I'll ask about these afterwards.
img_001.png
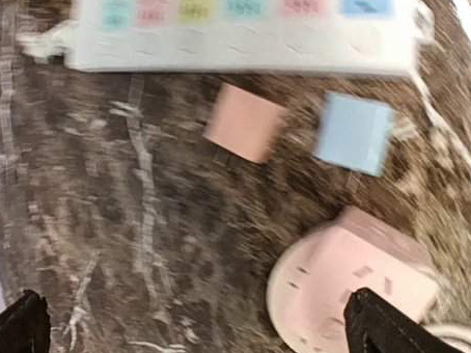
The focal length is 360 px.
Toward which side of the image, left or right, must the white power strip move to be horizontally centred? left
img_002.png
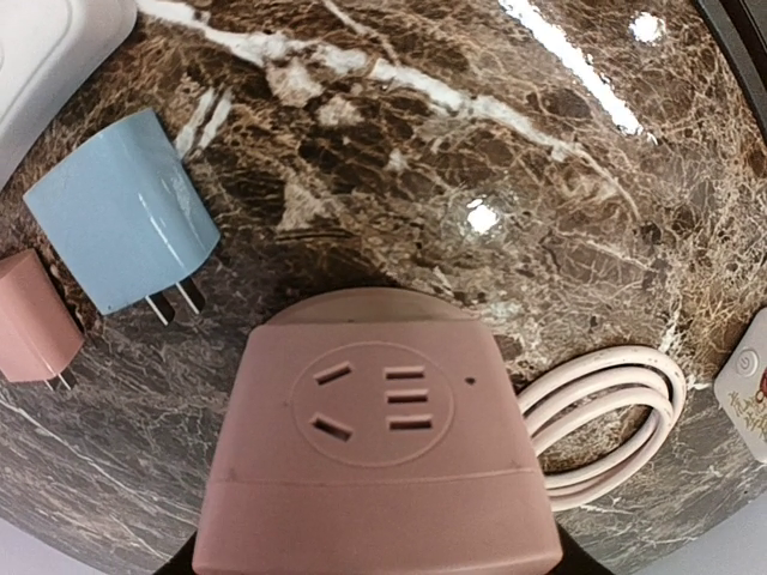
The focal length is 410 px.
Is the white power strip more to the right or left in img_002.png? left
